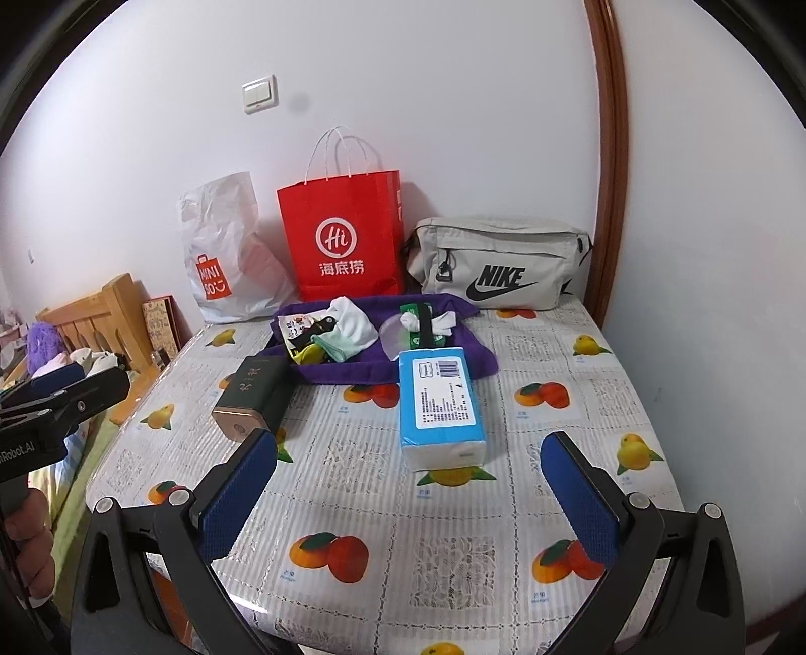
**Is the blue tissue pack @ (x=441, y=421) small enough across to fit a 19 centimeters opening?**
yes

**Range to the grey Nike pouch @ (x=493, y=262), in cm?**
56.5 centimeters

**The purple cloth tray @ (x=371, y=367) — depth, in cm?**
44.4 centimeters

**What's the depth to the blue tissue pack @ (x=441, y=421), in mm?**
323 millimeters

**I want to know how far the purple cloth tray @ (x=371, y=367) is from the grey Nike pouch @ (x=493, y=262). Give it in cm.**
31.1 centimeters

